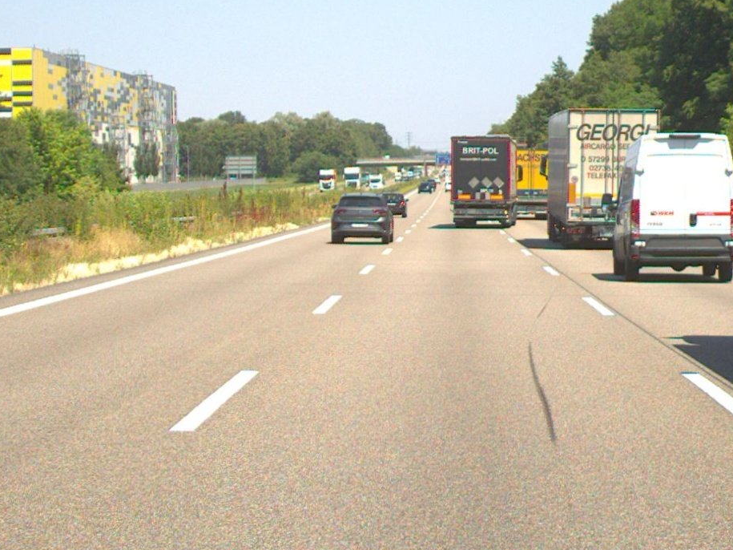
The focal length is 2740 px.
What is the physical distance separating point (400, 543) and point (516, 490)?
86.1 inches

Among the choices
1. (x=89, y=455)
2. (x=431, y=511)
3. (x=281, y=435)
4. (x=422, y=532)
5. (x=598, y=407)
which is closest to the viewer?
(x=422, y=532)

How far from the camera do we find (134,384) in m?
21.8

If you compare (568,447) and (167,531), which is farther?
(568,447)

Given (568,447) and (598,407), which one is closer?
(568,447)

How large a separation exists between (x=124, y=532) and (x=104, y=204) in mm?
46847

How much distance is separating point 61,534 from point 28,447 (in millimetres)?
4203

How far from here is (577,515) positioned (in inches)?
516

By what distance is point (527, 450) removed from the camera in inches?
640

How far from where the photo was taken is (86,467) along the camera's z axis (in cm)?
1535

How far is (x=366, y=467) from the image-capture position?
15.3m

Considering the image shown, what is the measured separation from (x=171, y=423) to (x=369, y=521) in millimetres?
5307

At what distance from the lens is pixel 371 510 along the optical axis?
1337 centimetres

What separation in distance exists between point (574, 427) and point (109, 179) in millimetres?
46873

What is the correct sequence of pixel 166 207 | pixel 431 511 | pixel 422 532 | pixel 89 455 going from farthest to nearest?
pixel 166 207, pixel 89 455, pixel 431 511, pixel 422 532

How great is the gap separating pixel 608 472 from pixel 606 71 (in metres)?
61.6

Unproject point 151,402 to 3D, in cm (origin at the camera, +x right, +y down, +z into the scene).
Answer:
(-154, 91, 1976)

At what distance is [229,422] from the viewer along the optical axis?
59.7ft

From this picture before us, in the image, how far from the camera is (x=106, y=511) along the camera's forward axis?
13.2 metres

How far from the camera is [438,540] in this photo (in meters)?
12.2

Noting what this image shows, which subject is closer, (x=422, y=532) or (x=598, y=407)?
(x=422, y=532)

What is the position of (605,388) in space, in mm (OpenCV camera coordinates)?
(1881, 890, 21610)

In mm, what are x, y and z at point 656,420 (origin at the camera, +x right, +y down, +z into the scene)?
(1960, 978, 18501)
